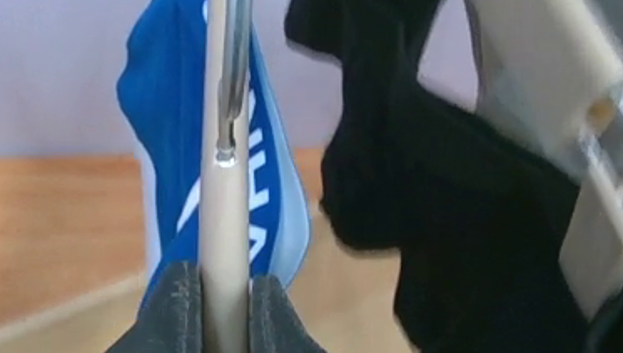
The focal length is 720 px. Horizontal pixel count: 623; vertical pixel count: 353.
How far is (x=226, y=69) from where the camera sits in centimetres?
15.0

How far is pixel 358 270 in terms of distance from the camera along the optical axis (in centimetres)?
69.9

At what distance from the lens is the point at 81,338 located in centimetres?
61.0

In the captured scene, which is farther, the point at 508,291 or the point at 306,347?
the point at 508,291

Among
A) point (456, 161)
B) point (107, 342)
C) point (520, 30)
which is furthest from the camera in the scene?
point (107, 342)

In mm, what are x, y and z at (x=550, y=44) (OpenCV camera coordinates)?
(60, -33, 189)

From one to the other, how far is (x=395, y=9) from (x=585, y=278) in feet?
0.42

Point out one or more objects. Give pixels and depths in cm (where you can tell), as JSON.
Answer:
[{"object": "black underwear", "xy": [428, 186], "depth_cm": 26.3}, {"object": "beige hanger", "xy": [227, 117]}, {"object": "royal blue underwear", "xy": [169, 102]}]

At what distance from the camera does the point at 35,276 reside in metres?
0.65

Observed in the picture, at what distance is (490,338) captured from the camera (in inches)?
9.50

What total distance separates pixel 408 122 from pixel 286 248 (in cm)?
9.1

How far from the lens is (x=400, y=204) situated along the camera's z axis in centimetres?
28.9

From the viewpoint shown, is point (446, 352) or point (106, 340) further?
point (106, 340)

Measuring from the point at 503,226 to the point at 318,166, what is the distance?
0.55 m

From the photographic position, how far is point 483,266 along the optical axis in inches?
9.85

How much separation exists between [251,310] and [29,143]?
67.4 centimetres

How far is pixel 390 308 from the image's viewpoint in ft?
2.22

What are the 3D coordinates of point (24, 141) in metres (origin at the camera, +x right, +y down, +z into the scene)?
(-0.300, -0.037, 0.724)
